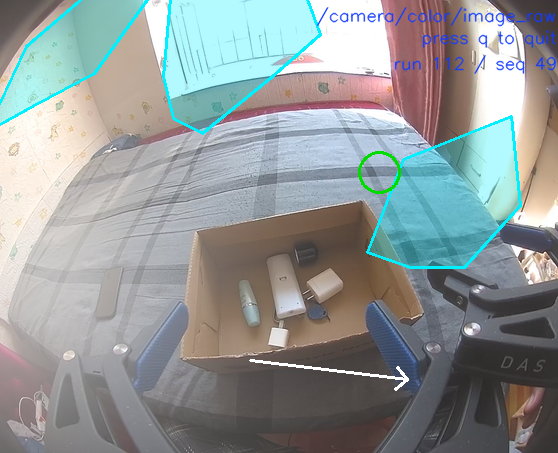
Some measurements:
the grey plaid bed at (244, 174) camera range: 65 cm
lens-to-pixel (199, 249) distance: 35 cm
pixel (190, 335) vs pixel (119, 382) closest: Pixel (119, 382)
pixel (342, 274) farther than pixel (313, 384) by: 11 cm
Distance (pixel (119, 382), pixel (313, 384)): 30 cm
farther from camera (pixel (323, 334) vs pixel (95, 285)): Pixel (95, 285)
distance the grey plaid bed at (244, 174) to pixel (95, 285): 56 cm
